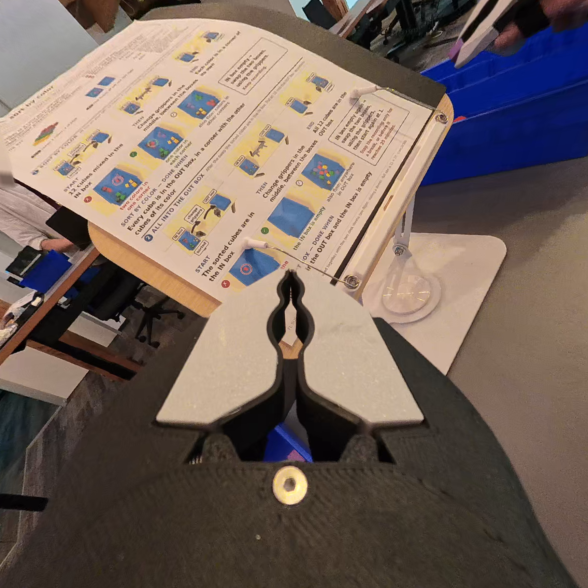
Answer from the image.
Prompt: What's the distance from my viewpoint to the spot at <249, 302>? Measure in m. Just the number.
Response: 0.101

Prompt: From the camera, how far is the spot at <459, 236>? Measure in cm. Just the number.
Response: 38.0

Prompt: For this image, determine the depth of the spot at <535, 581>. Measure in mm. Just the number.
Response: 41

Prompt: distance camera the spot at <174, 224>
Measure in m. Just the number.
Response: 0.230

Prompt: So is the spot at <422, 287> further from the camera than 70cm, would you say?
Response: No

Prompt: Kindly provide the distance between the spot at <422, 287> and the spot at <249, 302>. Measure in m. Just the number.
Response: 0.319

